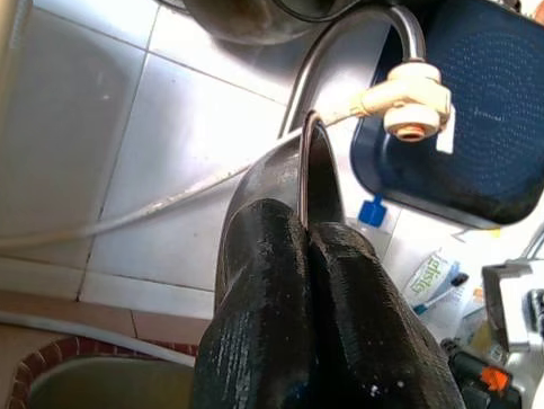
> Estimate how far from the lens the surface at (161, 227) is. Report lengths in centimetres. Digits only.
51.2
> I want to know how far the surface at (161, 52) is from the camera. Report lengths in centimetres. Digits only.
47.2
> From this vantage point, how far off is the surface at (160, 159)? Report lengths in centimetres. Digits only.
49.5
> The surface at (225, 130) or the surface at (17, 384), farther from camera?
surface at (225, 130)
